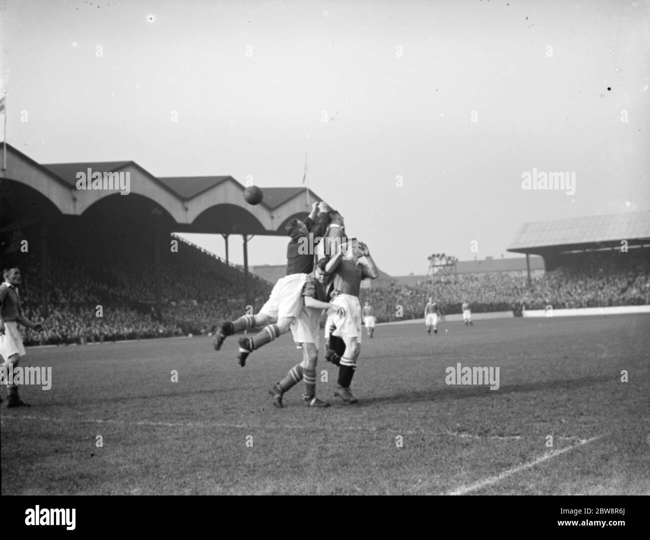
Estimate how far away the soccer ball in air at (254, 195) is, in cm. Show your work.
Endpoints: (253, 185), (253, 205)
True size ~ 28.3 cm
Size in pixels = 205 - 185 = 20 px
Focal length ~ 680 px
Distance = focal length * true size / size in pixels = 680 * 28.3 / 20 = 962.2 cm
